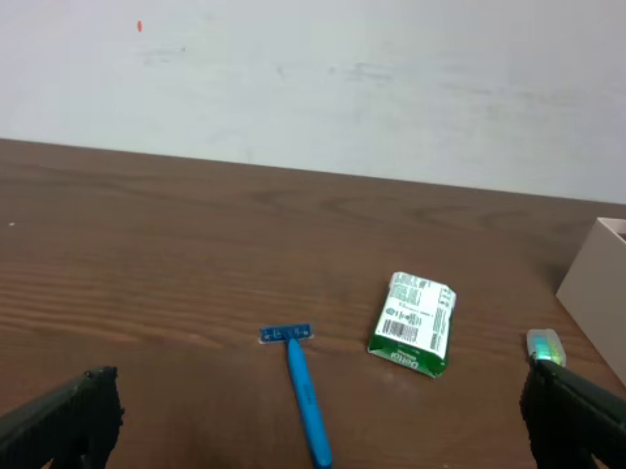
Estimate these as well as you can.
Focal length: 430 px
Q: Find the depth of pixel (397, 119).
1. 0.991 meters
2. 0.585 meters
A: 2
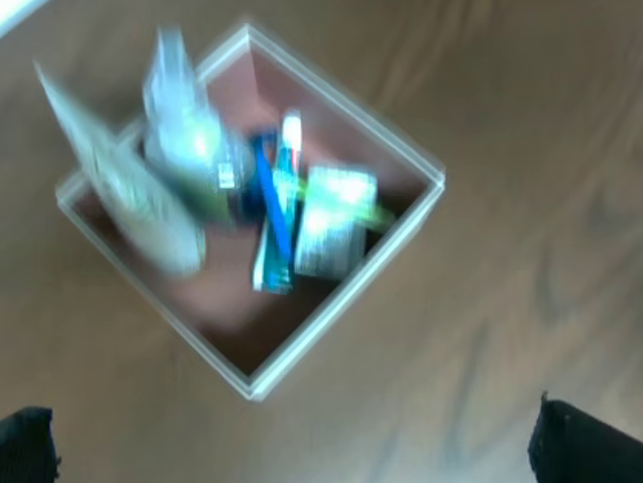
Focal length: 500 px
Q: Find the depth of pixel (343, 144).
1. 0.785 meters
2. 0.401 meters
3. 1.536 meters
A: 2
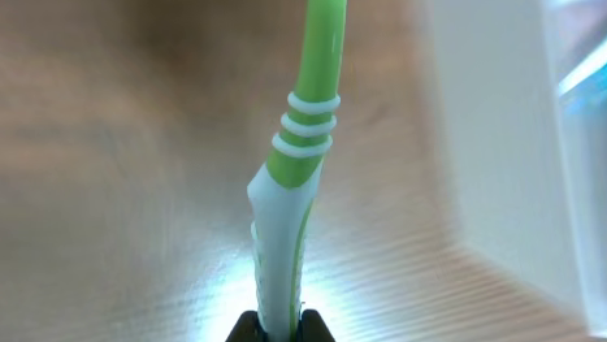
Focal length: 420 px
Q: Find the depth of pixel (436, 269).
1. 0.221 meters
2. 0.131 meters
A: 1
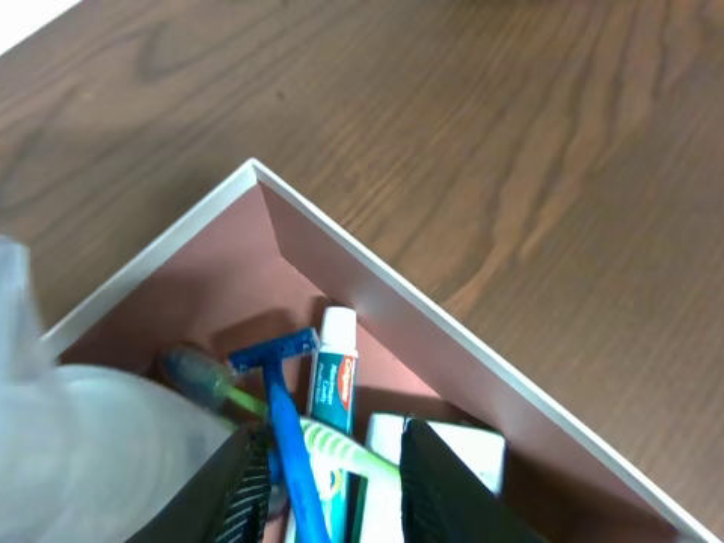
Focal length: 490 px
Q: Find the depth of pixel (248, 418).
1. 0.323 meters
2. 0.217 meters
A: 2
